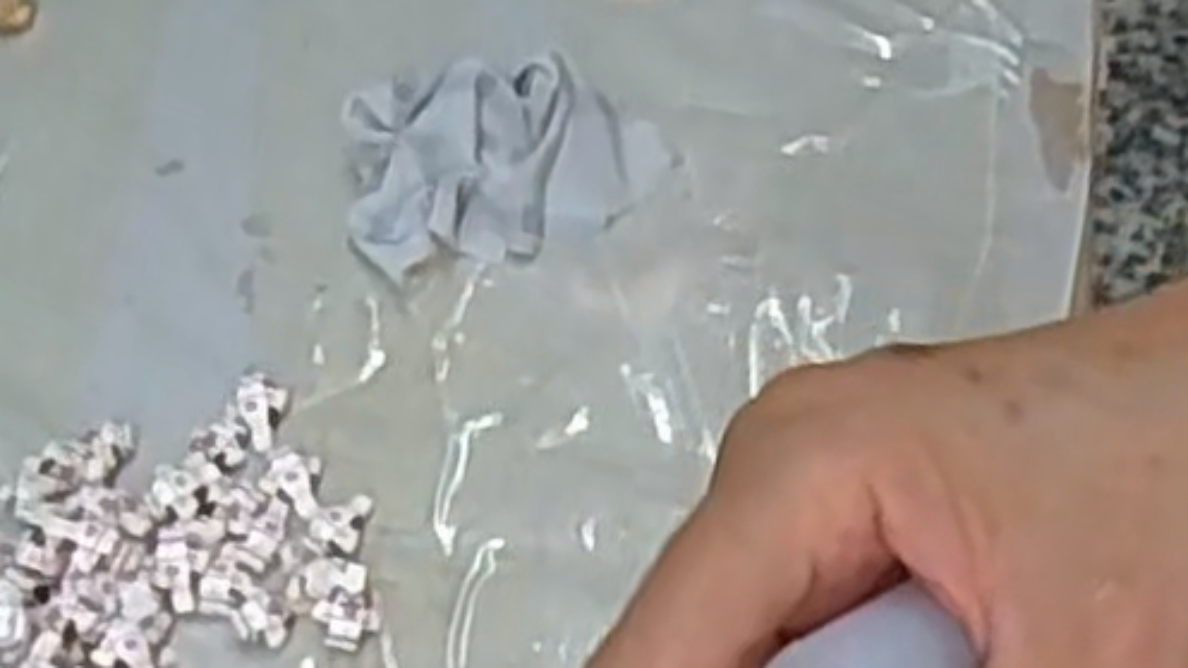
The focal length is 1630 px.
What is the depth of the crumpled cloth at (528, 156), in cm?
36.3
